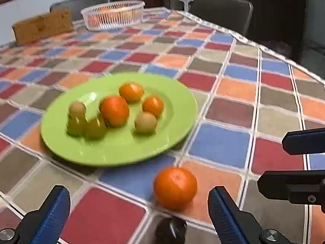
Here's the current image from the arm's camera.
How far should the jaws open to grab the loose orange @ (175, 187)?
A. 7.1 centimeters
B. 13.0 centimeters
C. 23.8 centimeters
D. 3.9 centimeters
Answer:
D. 3.9 centimeters
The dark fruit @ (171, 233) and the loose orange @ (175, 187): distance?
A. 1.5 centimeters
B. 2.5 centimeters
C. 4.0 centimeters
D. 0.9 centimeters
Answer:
C. 4.0 centimeters
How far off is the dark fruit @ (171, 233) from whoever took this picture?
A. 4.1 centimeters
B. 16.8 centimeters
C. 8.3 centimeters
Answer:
B. 16.8 centimeters
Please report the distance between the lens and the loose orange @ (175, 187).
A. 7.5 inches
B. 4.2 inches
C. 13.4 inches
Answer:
A. 7.5 inches
